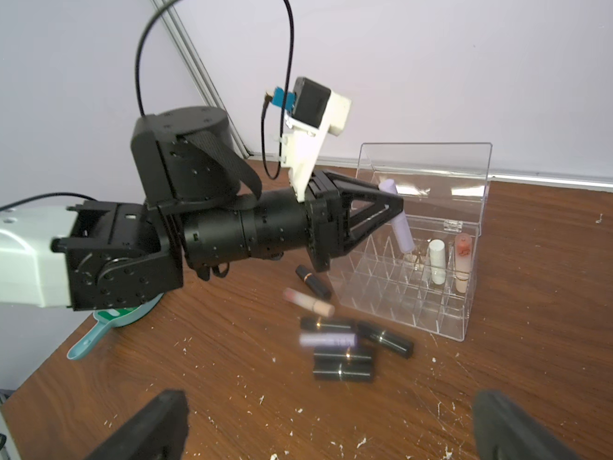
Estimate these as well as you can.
TCP to the organizer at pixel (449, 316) along tool axis (inches): 10
range to the white tube from gripper tips (inches): 14
left/right shift for the organizer (inches; positive means right): +7
